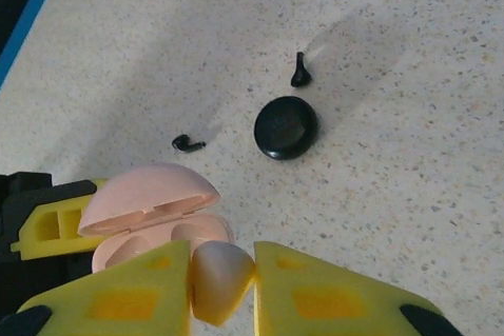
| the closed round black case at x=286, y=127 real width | 1.9 inches |
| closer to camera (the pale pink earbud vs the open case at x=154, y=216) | The pale pink earbud |
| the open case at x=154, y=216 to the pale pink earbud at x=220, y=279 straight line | 2.5 inches |
